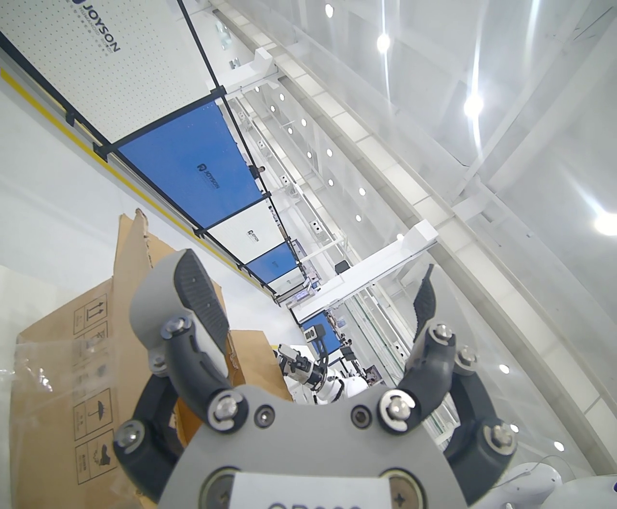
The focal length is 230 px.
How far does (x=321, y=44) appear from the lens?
29.461 feet

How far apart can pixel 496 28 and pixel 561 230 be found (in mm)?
5514

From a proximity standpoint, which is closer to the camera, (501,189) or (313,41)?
(501,189)

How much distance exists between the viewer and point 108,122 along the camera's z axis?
1.698m

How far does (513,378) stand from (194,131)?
439.54 inches

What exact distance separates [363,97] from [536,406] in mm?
12837

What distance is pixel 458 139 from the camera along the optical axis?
7.032 m

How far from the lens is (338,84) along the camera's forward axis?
30.167 ft

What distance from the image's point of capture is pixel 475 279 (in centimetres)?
733.6

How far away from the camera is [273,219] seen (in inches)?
149.47

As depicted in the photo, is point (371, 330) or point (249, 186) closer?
point (249, 186)

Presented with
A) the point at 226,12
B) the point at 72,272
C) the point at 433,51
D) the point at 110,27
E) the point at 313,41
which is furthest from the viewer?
the point at 226,12

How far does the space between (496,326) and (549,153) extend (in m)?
5.541

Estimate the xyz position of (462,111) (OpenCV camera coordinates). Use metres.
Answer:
(4.349, -4.228, 6.524)

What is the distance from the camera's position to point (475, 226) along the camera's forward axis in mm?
7769

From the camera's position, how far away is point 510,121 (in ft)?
18.482

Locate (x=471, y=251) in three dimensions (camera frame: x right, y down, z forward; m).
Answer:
(5.148, -0.090, 7.495)
